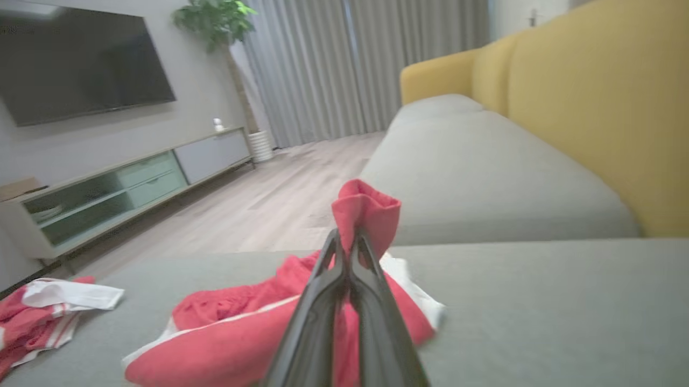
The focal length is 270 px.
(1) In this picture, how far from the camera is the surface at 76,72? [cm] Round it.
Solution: 174 cm
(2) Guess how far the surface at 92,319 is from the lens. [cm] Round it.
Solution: 37 cm
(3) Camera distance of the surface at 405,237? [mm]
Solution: 502 mm
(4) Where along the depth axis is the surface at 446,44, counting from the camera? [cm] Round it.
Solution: 297 cm
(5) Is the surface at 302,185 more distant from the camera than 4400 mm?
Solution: nope
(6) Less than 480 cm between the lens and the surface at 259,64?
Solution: yep
